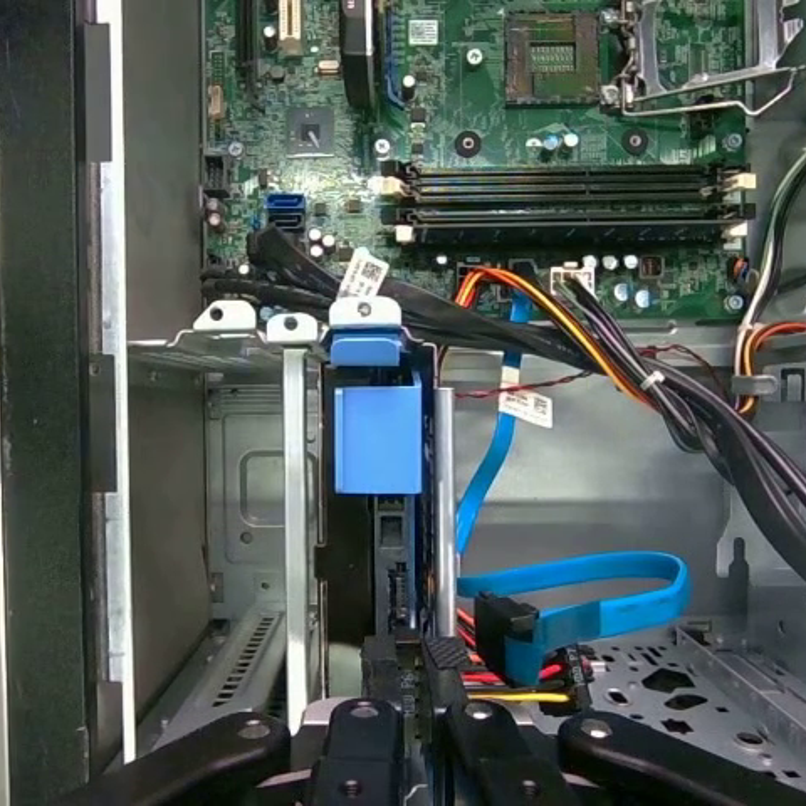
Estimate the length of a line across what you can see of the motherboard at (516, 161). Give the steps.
Physical size ≈ 24.3 cm
Edges: (205, 161), (746, 161)
Size in pixels = 746 − 205 = 541 px
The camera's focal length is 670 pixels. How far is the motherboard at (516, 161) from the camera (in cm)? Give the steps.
Depth = focal length × physical size / size in pixels = 670 × 24.3 / 541 = 30.1 cm
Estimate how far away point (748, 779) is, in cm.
9.1
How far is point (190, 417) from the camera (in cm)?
28.7
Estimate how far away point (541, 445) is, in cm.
32.1
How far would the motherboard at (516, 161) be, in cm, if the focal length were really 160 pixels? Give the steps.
Depth = focal length × physical size / size in pixels = 160 × 24.3 / 541 = 7.2 cm
